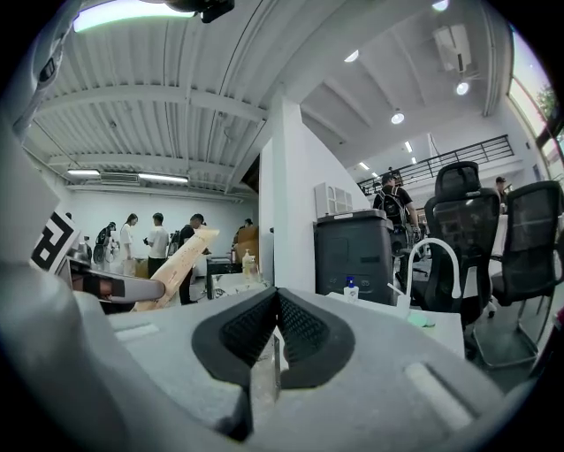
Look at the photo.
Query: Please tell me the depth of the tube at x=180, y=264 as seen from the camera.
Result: 17 cm
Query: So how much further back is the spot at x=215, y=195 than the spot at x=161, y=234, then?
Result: 149 cm
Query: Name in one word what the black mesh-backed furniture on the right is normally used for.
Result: Sitting
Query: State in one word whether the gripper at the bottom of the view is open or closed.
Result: Closed
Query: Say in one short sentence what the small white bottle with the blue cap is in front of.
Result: The small bottle is in front of the large dark grey bin-like container.
